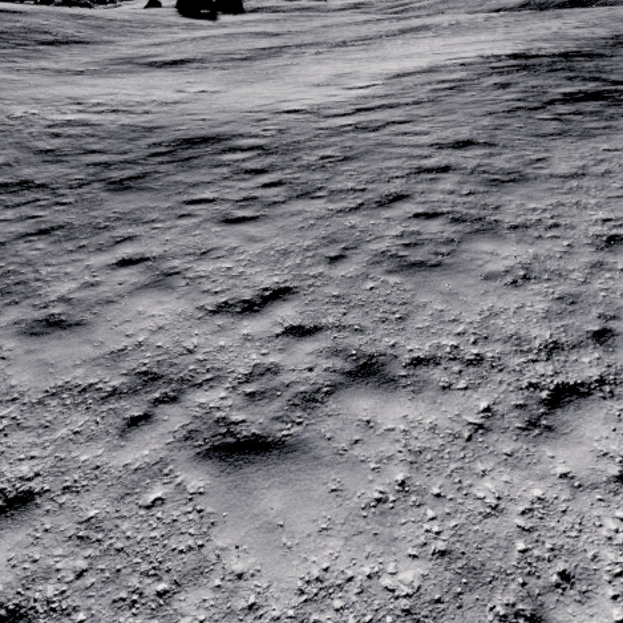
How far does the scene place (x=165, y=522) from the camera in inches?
156

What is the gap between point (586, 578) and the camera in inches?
126

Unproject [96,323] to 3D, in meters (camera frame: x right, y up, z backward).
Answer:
(-3.28, -0.18, -6.65)

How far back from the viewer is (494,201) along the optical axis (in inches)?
343

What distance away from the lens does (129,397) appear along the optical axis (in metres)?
5.30

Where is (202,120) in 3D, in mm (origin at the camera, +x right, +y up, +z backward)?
(-4181, 7403, -16665)

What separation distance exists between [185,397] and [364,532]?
2.65 metres

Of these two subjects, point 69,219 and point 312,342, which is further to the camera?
point 69,219

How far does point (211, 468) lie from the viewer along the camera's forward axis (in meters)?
4.37

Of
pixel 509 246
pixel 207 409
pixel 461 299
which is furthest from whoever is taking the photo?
pixel 509 246

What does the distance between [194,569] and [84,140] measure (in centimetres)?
1584

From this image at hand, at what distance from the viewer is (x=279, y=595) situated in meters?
3.37

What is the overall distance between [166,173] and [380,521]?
36.2 ft

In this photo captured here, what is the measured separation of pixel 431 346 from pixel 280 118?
13126 millimetres

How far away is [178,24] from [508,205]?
66.7 meters

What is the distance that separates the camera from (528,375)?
4.88 meters

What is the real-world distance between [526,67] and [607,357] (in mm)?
20837

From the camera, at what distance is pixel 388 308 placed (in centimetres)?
617

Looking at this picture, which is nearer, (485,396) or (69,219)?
(485,396)

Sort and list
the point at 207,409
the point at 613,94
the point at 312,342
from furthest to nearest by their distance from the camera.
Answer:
the point at 613,94, the point at 312,342, the point at 207,409

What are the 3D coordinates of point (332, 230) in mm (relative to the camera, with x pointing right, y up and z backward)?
(431, 1586, -8312)

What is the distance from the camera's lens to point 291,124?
49.6 feet

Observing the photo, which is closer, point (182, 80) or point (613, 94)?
point (613, 94)
